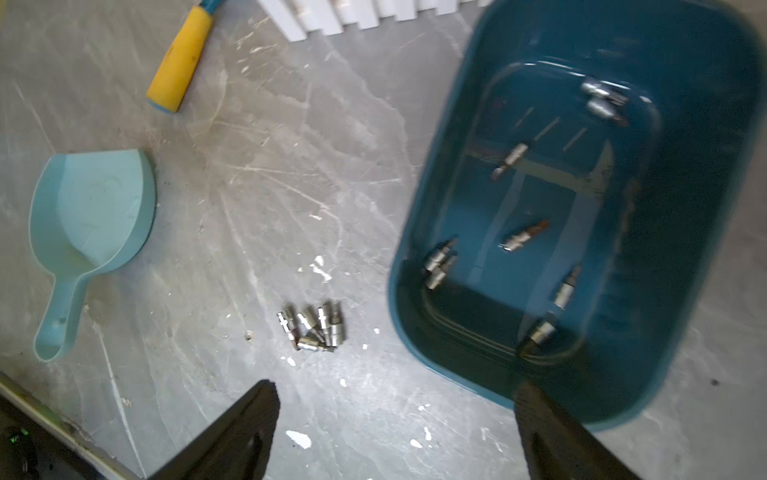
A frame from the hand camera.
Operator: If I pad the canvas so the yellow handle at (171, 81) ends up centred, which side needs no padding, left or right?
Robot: Right.
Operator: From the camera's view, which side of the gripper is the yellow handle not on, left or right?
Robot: Right.
